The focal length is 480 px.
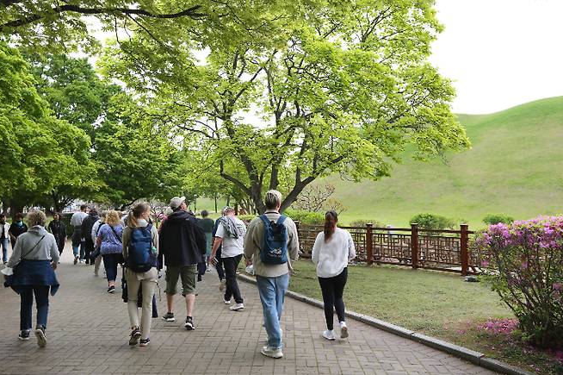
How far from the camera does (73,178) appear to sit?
22625 mm

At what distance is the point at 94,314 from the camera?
27.0 feet

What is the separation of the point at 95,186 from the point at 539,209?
50497 millimetres

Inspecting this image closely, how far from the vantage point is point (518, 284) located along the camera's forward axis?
5.85 meters

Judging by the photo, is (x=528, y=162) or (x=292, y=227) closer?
(x=292, y=227)

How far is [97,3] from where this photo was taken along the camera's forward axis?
6.39 m

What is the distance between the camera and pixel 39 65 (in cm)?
3470

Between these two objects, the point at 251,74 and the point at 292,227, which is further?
the point at 251,74

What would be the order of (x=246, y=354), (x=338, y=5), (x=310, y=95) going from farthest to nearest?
1. (x=310, y=95)
2. (x=338, y=5)
3. (x=246, y=354)

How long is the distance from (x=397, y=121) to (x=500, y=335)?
8.69 meters

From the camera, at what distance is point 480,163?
3098 inches

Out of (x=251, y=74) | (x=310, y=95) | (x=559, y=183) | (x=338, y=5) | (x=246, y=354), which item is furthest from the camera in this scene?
(x=559, y=183)

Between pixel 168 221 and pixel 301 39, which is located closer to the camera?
pixel 168 221

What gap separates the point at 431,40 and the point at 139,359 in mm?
12913

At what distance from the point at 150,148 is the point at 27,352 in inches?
427

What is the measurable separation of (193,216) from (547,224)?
505 centimetres

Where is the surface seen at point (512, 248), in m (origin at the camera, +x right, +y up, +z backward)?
(2.83, -0.75, -5.85)

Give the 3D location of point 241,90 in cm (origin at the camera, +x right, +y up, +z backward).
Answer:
(-114, 277, -1364)

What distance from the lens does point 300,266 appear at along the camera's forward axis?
51.4ft

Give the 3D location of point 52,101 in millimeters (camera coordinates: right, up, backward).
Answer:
(-15825, 5939, -33005)

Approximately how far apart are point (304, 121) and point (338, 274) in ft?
22.9

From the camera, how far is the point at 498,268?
6167 mm

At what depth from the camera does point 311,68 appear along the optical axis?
12792 mm
